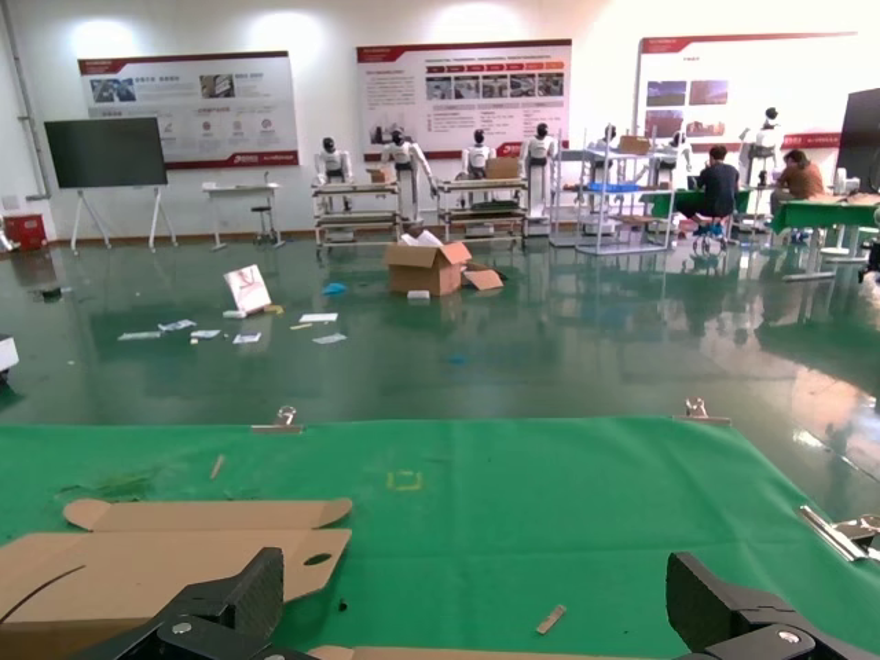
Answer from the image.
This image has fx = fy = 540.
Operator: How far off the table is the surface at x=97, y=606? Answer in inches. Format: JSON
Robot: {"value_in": 1.7}
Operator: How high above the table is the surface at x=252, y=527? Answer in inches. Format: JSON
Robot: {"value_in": 0.0}
